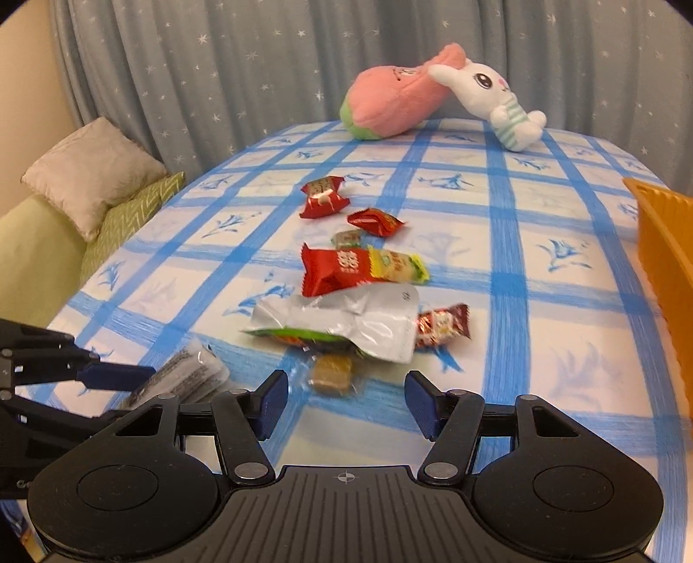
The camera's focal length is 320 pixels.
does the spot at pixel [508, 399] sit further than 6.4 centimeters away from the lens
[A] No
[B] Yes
[B]
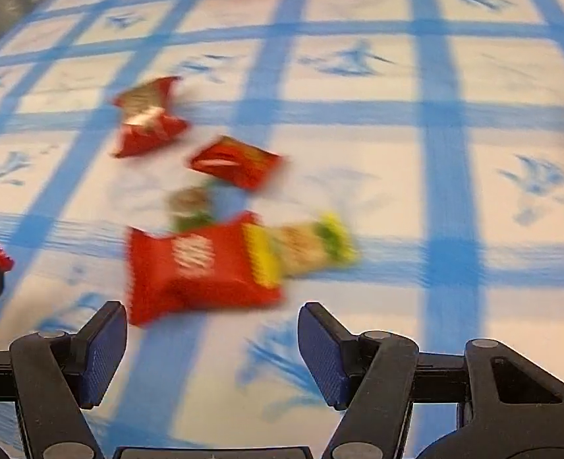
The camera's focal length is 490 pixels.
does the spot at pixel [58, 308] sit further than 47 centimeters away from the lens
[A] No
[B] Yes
[A]
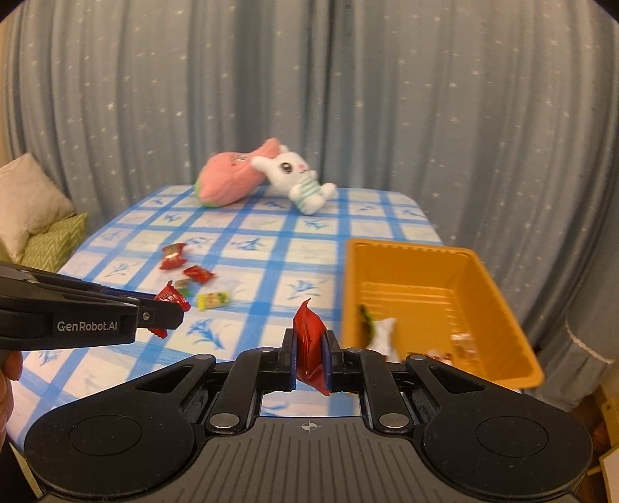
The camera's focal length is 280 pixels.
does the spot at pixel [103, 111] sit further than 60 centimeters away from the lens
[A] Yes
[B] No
[A]
